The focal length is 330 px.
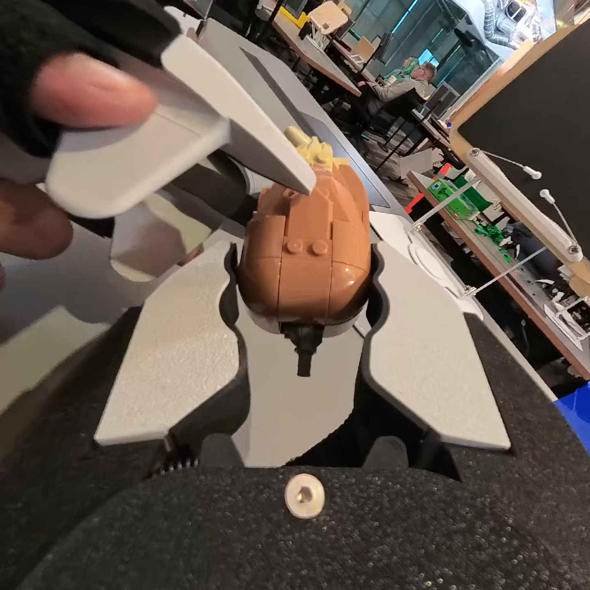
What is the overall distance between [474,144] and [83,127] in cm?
55.8

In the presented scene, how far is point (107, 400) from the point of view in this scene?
70 millimetres

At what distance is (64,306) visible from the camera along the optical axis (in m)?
0.172

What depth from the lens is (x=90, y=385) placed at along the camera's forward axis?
0.073m

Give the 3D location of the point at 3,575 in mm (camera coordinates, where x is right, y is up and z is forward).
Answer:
(-39, -37, 50)

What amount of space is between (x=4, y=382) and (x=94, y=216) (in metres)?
0.105

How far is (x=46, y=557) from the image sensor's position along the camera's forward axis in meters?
0.048

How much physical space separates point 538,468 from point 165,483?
0.063m

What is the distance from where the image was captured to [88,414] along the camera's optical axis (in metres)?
0.068

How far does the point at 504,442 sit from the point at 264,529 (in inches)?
1.81

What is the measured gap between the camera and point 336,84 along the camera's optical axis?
2478 millimetres

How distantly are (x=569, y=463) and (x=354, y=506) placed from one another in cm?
4.1

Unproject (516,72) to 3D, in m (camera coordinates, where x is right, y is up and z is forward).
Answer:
(0.336, 0.339, 0.456)

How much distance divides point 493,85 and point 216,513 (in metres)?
0.640

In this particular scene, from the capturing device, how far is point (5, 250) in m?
0.111

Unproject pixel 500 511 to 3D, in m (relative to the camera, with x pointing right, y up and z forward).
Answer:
(0.031, -0.032, 0.052)

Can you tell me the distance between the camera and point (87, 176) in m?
0.084

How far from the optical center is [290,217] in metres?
0.110
